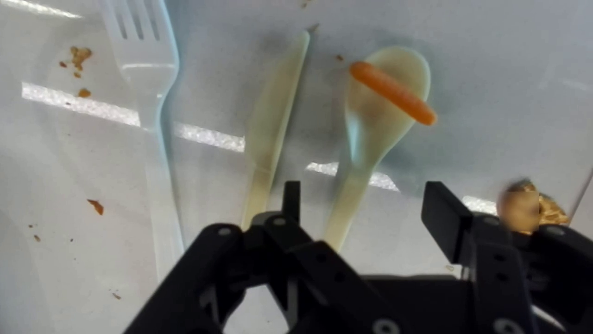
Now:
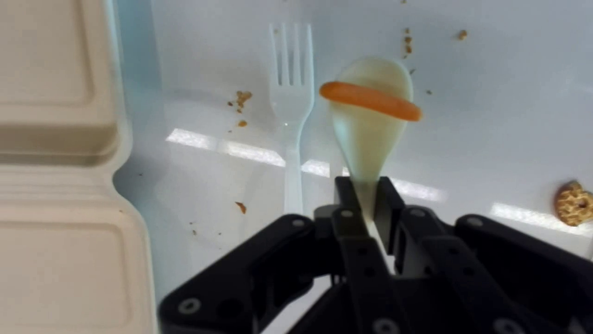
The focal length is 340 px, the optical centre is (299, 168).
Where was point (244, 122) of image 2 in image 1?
[86, 92]
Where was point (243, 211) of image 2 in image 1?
[100, 212]
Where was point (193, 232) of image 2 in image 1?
[36, 237]
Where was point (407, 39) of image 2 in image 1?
out of view
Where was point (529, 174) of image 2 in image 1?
[469, 170]
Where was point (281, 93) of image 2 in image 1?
[128, 49]
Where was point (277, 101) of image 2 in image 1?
[123, 62]
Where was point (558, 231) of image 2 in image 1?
hidden
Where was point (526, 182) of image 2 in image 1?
[465, 181]
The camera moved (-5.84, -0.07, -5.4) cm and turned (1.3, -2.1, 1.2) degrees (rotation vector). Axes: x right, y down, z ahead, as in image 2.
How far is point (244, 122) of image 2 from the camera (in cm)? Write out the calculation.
Same point in image 1: (86, 92)
Lens distortion: small
Corrected for the turn = (86, 92) rotated by (-1.3, 2.1, -1.2) degrees = (102, 106)
Parallax in x = 102 - 244 = -142 px
Pixels from centre = 102 - 299 = -197 px
Depth = (focal length * move right - pixels from centre * move ahead) / parallax = (340 * (-5.84) - (-197) * (-5.4)) / (-142) = (-1985.6 - 1063.8) / (-142) = -3049.4 / (-142) = 21.5 cm
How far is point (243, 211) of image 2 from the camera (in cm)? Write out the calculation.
Same point in image 1: (100, 212)
Lens distortion: small
Corrected for the turn = (100, 212) rotated by (-1.3, 2.1, -1.2) degrees = (117, 223)
Parallax in x = 117 - 243 = -126 px
Pixels from centre = 117 - 299 = -182 px
Depth = (focal length * move right - pixels from centre * move ahead) / parallax = (340 * (-5.84) - (-182) * (-5.4)) / (-126) = (-1985.6 - 982.8) / (-126) = -2968.4 / (-126) = 23.6 cm
